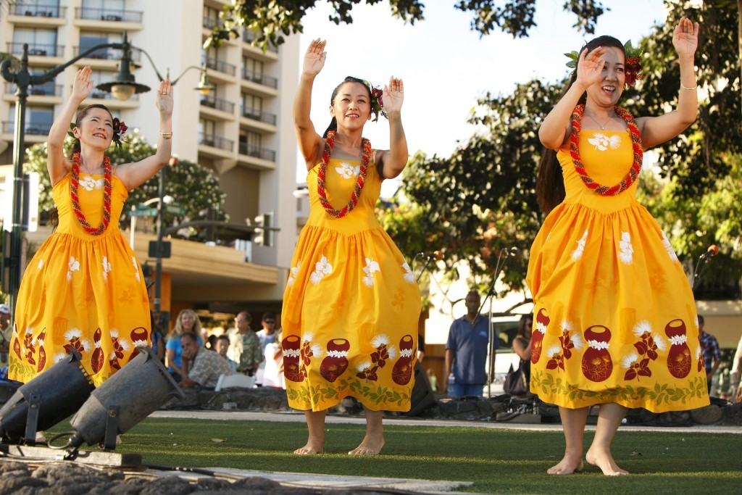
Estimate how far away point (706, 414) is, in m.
9.91
